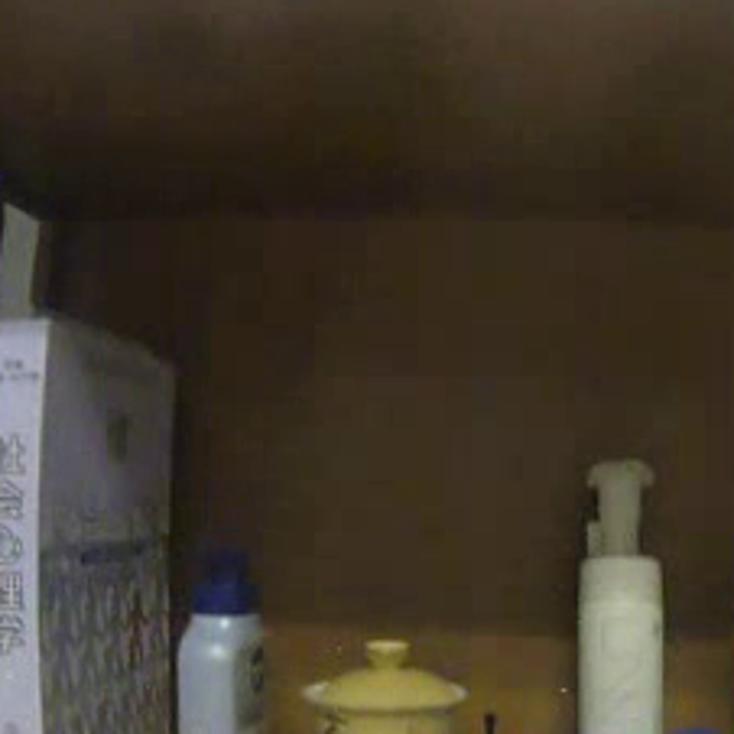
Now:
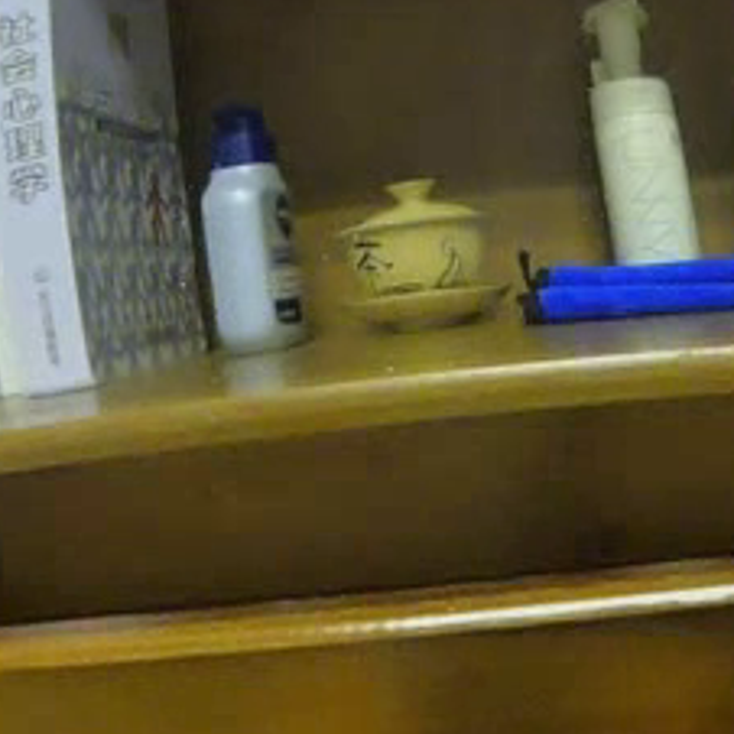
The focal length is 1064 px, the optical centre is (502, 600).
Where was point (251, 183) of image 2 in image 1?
[230, 637]
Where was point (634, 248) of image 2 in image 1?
out of view
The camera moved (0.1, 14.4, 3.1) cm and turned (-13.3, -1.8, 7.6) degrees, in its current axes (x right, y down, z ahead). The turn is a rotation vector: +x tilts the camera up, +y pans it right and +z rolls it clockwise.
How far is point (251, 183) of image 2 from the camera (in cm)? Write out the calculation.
In image 1: (230, 637)
Lens distortion: too large to triangulate
Estimated depth ≈ 45.5 cm
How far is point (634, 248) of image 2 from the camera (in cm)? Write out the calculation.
In image 1: out of view, so can't triangulate
Estimated depth ≈ 50.2 cm
